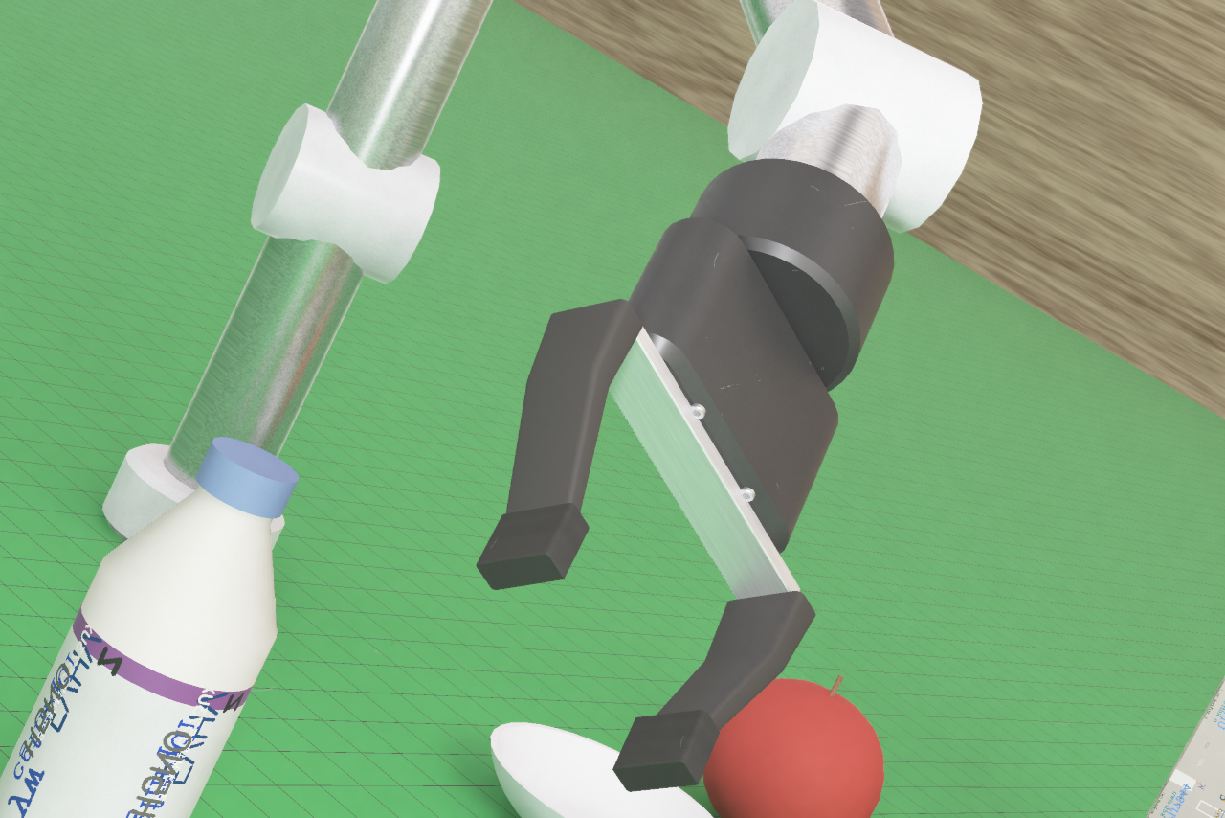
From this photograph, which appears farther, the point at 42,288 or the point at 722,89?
the point at 722,89

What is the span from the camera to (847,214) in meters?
0.93

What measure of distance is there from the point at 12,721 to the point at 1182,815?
1.683ft

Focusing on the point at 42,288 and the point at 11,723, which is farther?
the point at 42,288

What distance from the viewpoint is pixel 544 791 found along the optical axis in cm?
127.0

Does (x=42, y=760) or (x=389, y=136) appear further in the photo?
(x=389, y=136)

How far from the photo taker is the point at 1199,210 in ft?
12.63

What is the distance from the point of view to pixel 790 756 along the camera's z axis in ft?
4.31

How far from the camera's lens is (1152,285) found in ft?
12.72

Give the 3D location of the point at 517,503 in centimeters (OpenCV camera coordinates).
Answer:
(-2.7, 2.7, 82.3)

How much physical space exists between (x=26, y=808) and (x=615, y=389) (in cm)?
23.7

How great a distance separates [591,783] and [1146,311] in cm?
270.4

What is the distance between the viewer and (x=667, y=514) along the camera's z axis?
1.87 m

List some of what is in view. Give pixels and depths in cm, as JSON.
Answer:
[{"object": "bottle", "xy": [159, 654], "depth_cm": 91.4}]

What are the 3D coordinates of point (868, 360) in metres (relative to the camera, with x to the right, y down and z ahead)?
(0.250, -0.047, 2.858)

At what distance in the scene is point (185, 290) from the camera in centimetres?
183.0

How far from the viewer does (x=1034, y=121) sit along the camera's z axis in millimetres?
4008

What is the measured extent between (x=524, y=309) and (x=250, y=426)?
0.97 metres
